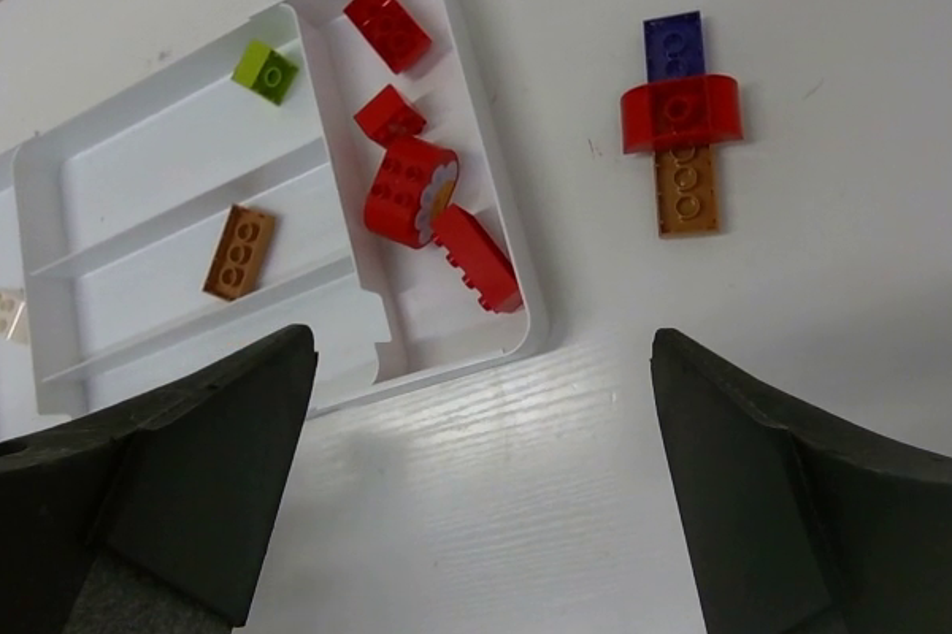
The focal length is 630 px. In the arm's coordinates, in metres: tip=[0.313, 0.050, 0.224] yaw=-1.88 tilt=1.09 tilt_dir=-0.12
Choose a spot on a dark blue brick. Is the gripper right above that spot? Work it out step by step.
Dark blue brick: pixel (675, 51)
Where the gripper would land: (626, 364)
Error right in the picture ≈ 0.035 m
Error up in the picture ≈ 0.173 m
Picture right, in the arm's axes = (cos(yaw), sin(yaw)) = (cos(-1.88), sin(-1.88)) = (-0.304, -0.953)
Picture up, in the arm's axes = (-sin(yaw), cos(yaw)) = (0.953, -0.304)
Move = error right * picture right + error up * picture up = 0.035 * (-0.304, -0.953) + 0.173 * (0.953, -0.304) = (0.154, -0.086) m
Goal = tip + move = (0.313, 0.050) + (0.154, -0.086) = (0.467, -0.036) m
Distance to move = sqrt(0.154^2 + (-0.086)^2) = 0.176 m
Lined up (within 0.02 m)? 0.176 >= 0.02, so no
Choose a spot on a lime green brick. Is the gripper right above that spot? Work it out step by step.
Lime green brick: pixel (262, 72)
Where the gripper would land: (626, 364)
Error right in the picture ≈ -0.231 m
Error up in the picture ≈ 0.194 m
Picture right, in the arm's axes = (cos(yaw), sin(yaw)) = (cos(-1.88), sin(-1.88)) = (-0.304, -0.953)
Picture up, in the arm's axes = (-sin(yaw), cos(yaw)) = (0.953, -0.304)
Move = error right * picture right + error up * picture up = -0.231 * (-0.304, -0.953) + 0.194 * (0.953, -0.304) = (0.255, 0.161) m
Goal = tip + move = (0.313, 0.050) + (0.255, 0.161) = (0.568, 0.211) m
Distance to move = sqrt(0.255^2 + 0.161^2) = 0.302 m
Lined up (within 0.02 m)? 0.302 >= 0.02, so no
